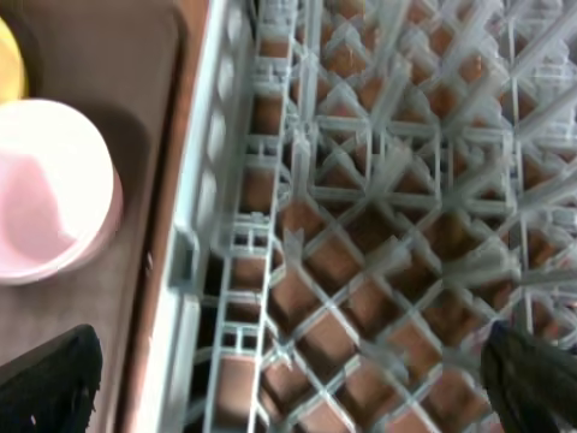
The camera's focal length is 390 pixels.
[request] Depth of the spot at pixel 560,153 from the viewer? Answer in a sentence.
[reply] That's 28.5 centimetres.
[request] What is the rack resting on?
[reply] A brown surface
[request] Depth reading at the spot at pixel 423,392? Tell me briefly.
[reply] Depth: 24.5 centimetres.
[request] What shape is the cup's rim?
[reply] Round
[request] For this image, determine the depth of the spot at pixel 311,197. Tell me briefly.
[reply] Around 27.7 centimetres.
[request] Which is nearest the camera out of the point at 198,241 and the spot at pixel 436,160? Answer in a sentence.
[reply] It looks like the point at 198,241 is nearer.
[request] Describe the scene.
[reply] A pale grey dish rack with a lattice base and upright prongs fills most of the view. To its left, a pink cup with a white rim and part of something yellow sit on a dark surface. Black gripper fingertips show at the lower left and lower right.
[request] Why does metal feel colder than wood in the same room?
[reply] Metal conducts heat away from your skin faster than wood does.
